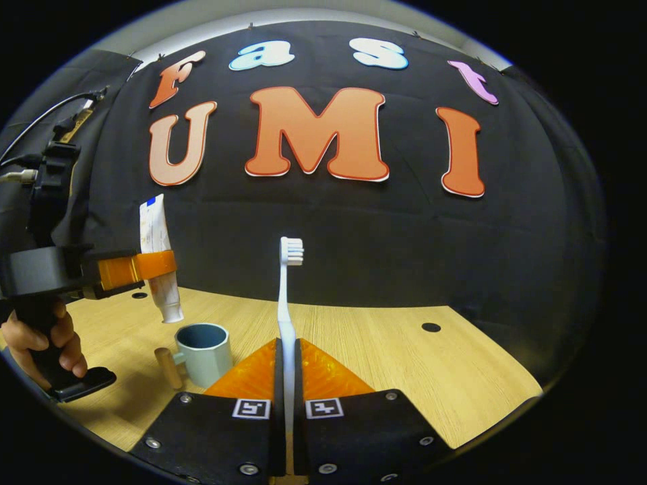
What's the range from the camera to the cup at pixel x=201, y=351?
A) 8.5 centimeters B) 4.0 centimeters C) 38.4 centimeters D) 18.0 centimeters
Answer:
D
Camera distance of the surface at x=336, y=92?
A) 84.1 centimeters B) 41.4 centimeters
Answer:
B
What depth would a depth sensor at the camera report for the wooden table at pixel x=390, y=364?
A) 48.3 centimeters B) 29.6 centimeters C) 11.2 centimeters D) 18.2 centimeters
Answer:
B
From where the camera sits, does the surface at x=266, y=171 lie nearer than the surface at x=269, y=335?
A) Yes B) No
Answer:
B
